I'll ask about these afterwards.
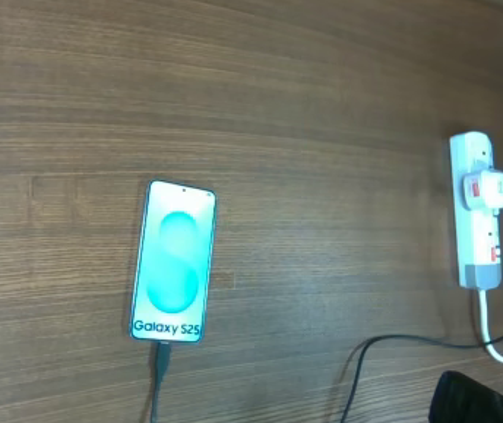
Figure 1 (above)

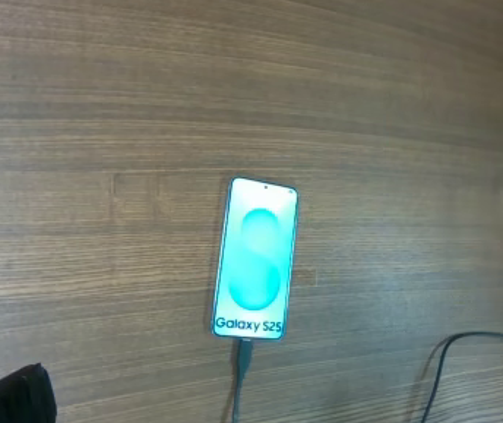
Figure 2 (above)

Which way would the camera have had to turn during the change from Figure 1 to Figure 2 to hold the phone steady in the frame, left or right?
Right
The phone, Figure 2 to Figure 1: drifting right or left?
Left
